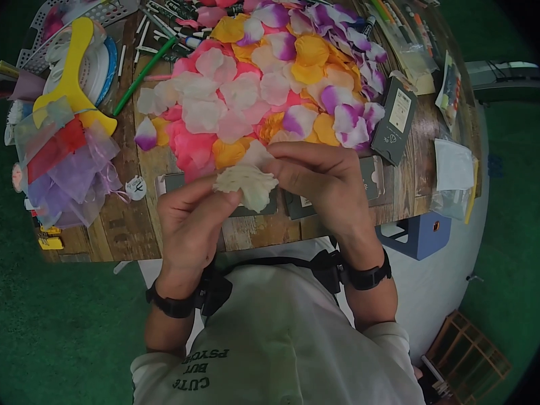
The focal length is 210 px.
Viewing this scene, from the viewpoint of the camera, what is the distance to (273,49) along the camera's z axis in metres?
0.209

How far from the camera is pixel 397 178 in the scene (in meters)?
0.315

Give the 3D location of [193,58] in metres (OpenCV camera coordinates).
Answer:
(-0.100, -0.199, 0.220)

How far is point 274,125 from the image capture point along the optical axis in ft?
0.823

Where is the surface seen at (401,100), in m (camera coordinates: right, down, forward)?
(0.227, -0.172, 0.270)

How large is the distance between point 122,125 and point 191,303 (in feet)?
0.918

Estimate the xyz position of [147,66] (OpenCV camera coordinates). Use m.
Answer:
(-0.172, -0.202, 0.215)

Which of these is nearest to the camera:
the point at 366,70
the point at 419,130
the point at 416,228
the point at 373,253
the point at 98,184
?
the point at 373,253

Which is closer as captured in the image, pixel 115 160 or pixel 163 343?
pixel 163 343

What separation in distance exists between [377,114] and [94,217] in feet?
1.569

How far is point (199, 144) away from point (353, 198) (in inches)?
7.26

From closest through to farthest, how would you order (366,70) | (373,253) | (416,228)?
(373,253)
(366,70)
(416,228)

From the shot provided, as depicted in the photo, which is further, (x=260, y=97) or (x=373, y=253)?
(x=260, y=97)

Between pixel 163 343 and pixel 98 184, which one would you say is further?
pixel 98 184

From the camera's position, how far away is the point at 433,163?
12.60 inches

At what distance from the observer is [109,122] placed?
0.228 meters

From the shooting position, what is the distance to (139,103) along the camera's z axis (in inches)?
9.34

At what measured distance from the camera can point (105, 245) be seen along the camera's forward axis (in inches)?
10.79

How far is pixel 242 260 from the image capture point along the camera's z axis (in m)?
0.372

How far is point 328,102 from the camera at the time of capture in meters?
0.245

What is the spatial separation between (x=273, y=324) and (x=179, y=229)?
0.500 ft

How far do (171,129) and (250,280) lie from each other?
243 millimetres

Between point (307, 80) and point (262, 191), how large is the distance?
0.559 ft
